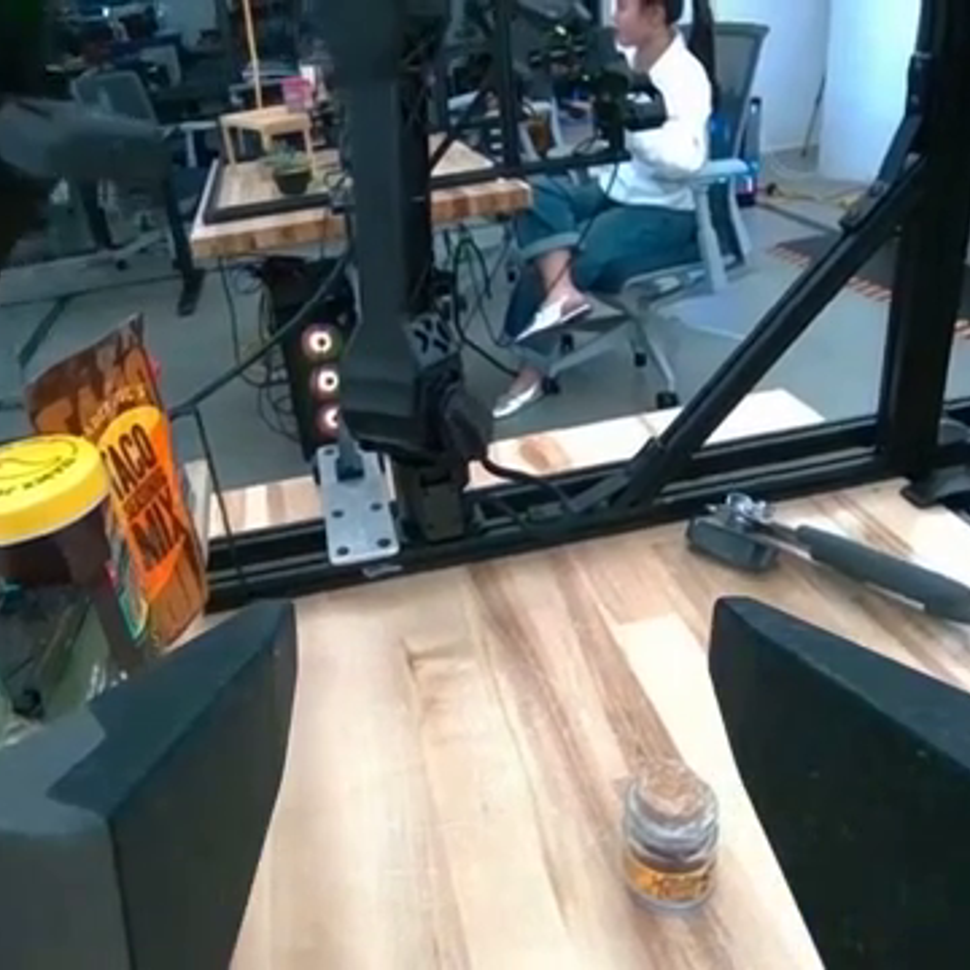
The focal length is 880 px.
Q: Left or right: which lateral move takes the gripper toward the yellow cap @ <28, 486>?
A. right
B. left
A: B
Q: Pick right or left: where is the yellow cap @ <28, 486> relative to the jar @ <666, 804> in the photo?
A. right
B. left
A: B
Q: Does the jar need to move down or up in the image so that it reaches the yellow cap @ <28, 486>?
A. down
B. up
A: B
